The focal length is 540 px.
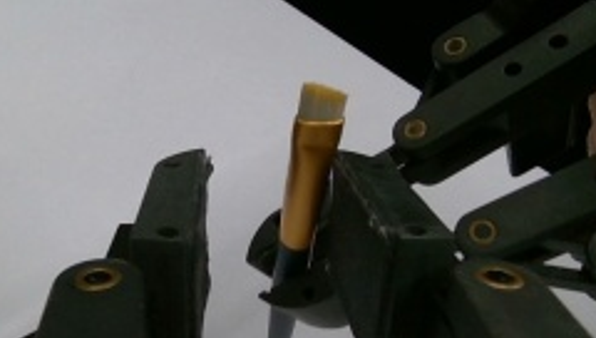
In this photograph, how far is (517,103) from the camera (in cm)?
12.7

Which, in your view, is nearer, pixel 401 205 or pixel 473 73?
pixel 401 205

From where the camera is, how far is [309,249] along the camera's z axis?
0.12 m

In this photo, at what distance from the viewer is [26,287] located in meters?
0.21

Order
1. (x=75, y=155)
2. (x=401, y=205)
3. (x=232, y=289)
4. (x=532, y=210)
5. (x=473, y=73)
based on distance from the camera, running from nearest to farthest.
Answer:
1. (x=401, y=205)
2. (x=532, y=210)
3. (x=473, y=73)
4. (x=232, y=289)
5. (x=75, y=155)

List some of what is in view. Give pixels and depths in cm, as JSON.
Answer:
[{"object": "small brush", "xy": [306, 162], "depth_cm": 8.9}]

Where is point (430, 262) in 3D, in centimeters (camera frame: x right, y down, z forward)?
(1.8, 1.3, 7.7)

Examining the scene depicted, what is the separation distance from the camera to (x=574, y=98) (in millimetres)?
133

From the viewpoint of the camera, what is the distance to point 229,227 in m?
0.29

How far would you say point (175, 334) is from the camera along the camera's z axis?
7.9 centimetres

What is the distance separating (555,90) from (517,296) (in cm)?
7.4

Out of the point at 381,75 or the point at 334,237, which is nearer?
the point at 334,237

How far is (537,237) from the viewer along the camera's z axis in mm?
107

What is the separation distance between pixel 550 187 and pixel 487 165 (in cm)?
34.4

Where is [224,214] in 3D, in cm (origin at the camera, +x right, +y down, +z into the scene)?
(-4.1, 2.5, 29.3)

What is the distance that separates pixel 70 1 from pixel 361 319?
385 millimetres

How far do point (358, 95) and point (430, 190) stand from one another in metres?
0.11

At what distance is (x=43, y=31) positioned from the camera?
13.90 inches
